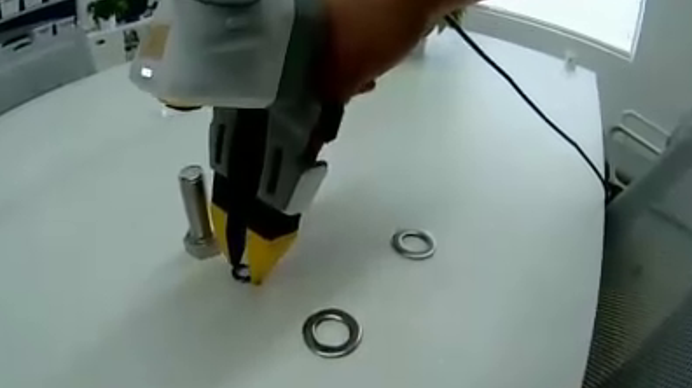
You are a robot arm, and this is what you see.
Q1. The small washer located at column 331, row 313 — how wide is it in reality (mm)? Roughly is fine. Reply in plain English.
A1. 34 millimetres

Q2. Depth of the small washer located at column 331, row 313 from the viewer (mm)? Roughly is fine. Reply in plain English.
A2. Somewhere near 235 millimetres.

